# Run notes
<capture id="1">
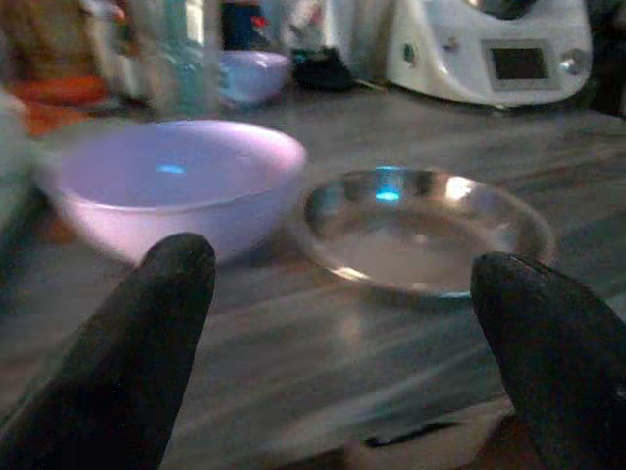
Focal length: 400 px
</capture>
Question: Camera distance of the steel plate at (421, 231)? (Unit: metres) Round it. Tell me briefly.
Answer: 0.27 metres or so.

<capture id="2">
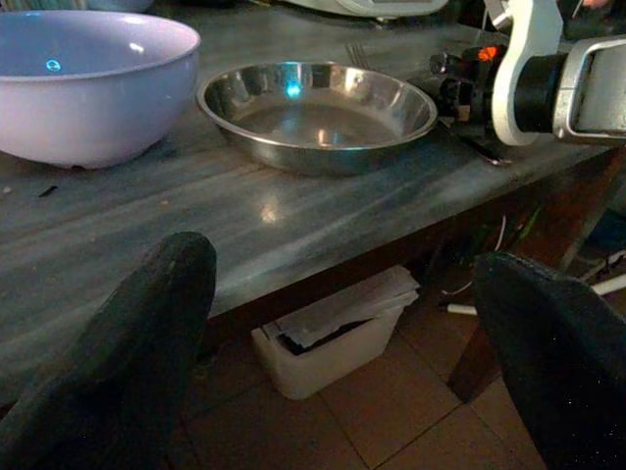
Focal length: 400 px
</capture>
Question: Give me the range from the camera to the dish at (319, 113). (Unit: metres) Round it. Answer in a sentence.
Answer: The depth is 0.31 metres.

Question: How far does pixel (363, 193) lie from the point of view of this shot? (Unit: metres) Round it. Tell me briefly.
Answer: 0.23 metres.

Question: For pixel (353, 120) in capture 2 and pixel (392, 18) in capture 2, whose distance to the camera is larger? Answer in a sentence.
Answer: Pixel (392, 18) in capture 2 is further.

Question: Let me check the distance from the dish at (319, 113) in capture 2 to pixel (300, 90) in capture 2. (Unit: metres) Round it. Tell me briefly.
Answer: Close to 0.03 metres.

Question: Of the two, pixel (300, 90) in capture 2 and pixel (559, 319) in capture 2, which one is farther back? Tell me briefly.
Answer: Looks like pixel (300, 90) in capture 2.

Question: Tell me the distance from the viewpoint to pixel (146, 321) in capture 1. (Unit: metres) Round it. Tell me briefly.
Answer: About 0.07 metres from the camera.

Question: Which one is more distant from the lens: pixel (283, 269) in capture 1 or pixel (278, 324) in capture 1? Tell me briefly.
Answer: Pixel (283, 269) in capture 1, I'd say.

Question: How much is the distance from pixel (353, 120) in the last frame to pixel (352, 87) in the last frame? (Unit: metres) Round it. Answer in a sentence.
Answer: It comes to 0.03 metres.

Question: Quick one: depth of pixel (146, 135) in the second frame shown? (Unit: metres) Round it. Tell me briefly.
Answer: About 0.22 metres.

